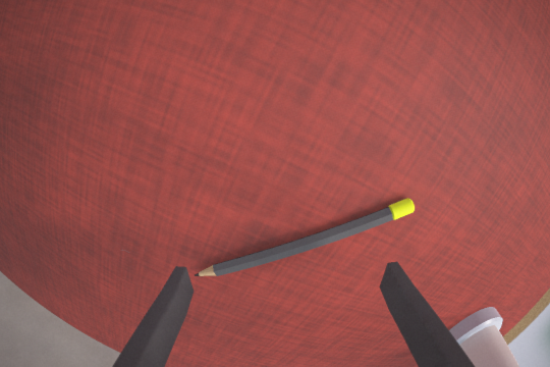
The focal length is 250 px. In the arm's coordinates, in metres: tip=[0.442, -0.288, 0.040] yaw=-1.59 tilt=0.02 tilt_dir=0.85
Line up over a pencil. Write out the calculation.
Pencil: pixel (312, 240)
Spot straight below the gripper: (286, 234)
Gap right in the image ≈ 0.014 m
Gap up in the image ≈ 0.001 m
Image right, in the arm's axes = (cos(yaw), sin(yaw)) = (cos(-1.59), sin(-1.59)) = (-0.019, -1.000)
Image up, in the arm's axes = (-sin(yaw), cos(yaw)) = (1.000, -0.019)
Move = gap right × image right + gap up × image up = 0.014 × (-0.019, -1.000) + 0.001 × (1.000, -0.019) = (0.001, -0.014) m
Goal = tip + move = (0.442, -0.288) + (0.001, -0.014) = (0.443, -0.302) m
Length of the move = √(0.001² + (-0.014)²) = 0.014 m
Lined up already (within 0.02 m)? 0.014 < 0.02, so yes
